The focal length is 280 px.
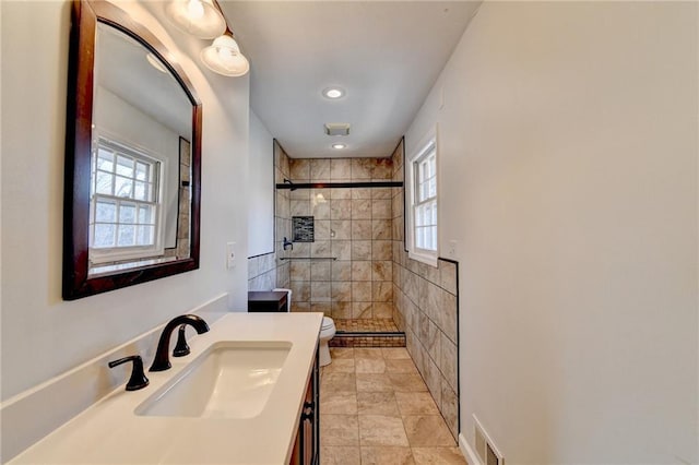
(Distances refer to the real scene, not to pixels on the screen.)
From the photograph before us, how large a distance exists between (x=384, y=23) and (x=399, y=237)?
7.75ft

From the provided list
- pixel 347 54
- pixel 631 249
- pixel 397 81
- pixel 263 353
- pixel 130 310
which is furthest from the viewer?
pixel 397 81

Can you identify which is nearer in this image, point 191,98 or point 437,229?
point 191,98

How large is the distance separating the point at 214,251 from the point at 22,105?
2.93ft

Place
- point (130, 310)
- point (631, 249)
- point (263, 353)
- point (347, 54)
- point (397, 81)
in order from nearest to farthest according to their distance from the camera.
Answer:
point (631, 249) < point (130, 310) < point (263, 353) < point (347, 54) < point (397, 81)

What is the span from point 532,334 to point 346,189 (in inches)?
126

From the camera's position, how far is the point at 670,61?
590mm

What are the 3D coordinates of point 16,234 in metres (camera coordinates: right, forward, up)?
(-0.65, 0.54, 0.00)

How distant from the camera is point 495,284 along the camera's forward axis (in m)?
1.28

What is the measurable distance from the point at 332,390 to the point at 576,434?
1.85 m

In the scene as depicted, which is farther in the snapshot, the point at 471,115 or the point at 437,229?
the point at 437,229

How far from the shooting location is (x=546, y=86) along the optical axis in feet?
3.12

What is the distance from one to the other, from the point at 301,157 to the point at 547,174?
3415 millimetres

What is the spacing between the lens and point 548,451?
95cm

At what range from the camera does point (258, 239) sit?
2.62 meters

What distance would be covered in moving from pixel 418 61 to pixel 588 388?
6.12 feet

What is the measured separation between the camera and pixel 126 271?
31.5 inches

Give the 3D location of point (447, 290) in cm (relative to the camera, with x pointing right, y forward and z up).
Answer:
(66, 188, -39)

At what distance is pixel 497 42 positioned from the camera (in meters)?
1.25

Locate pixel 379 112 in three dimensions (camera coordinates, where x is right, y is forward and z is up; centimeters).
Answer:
(28, 257, 111)

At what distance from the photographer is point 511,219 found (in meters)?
1.16

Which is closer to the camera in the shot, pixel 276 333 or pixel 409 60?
pixel 276 333

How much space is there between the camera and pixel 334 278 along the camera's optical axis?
3.97 meters
